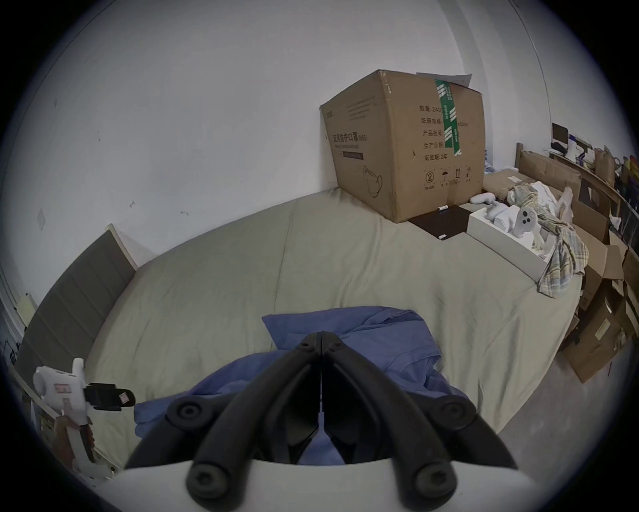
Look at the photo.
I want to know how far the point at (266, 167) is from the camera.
Maybe 940 mm.

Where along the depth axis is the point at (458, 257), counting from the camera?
402 mm or so.

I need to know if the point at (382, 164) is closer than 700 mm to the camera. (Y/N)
Y.

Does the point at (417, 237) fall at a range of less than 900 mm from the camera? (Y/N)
Y.

